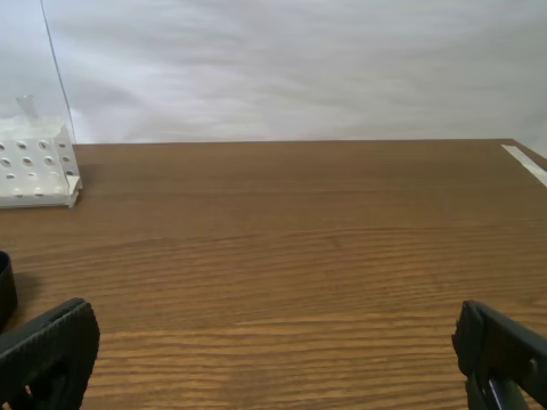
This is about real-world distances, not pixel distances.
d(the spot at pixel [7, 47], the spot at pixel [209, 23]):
27.6 cm
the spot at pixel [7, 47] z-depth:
50.9 cm
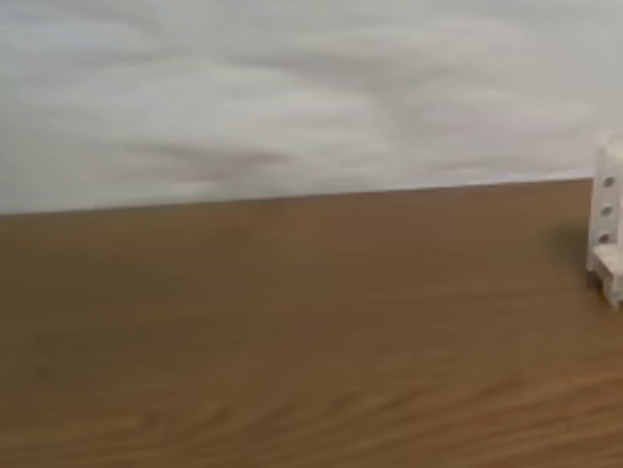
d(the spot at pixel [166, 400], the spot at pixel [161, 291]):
11.8 cm
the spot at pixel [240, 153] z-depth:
63.4 cm
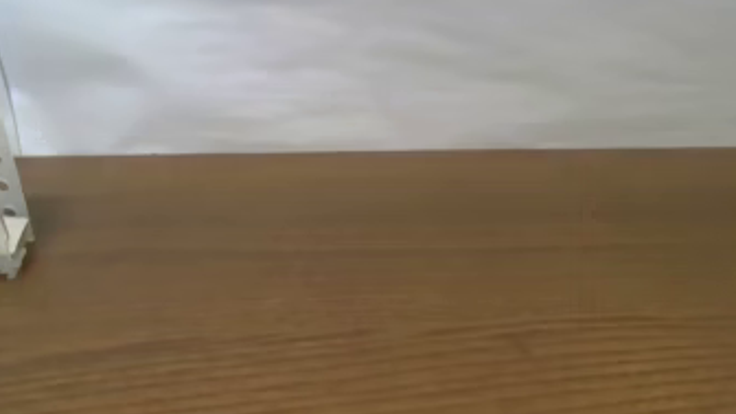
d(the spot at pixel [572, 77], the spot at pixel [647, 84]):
7.0 cm
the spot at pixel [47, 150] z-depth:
61.6 cm
